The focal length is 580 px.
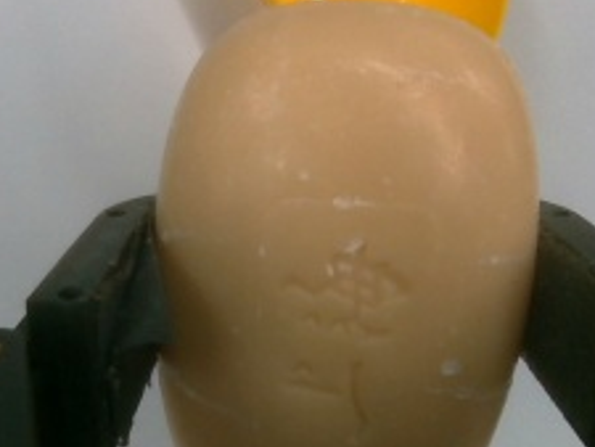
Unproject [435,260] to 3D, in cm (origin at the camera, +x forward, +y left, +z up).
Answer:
(7.8, -1.8, -0.5)

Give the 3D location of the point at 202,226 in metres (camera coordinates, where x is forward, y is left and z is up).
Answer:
(0.081, 0.013, 0.000)

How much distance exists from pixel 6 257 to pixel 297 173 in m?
0.148

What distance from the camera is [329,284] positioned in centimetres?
7.8

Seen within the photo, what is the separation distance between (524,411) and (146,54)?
0.187 meters

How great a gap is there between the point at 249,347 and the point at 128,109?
0.135m

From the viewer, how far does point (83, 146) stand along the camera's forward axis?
7.51 inches

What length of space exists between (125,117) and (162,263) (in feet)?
0.393

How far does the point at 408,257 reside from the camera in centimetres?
7.8

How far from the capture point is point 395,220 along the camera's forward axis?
0.253 feet

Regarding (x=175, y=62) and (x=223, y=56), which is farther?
(x=175, y=62)

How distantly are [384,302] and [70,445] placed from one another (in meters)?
0.044

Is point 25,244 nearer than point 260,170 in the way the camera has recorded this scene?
No

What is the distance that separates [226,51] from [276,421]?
5.4cm

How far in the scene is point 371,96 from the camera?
0.076m

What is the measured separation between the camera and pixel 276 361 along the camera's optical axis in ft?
0.265

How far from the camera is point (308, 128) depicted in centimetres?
7.7

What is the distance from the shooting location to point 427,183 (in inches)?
3.03

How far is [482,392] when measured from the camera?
3.41 inches

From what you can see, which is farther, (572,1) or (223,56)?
(572,1)

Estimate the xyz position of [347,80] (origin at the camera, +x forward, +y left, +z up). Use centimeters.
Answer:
(7.7, -0.7, 1.9)
